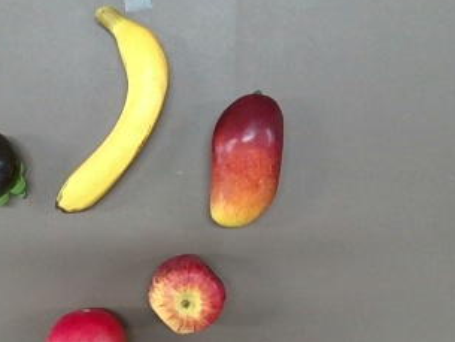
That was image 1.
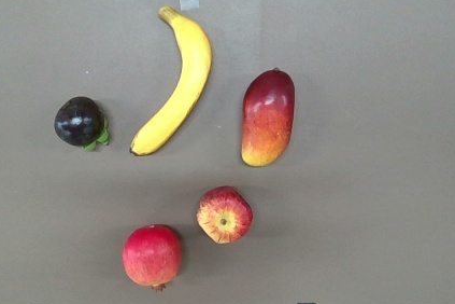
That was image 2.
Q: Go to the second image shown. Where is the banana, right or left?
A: Left.
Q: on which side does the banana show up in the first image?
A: Left.
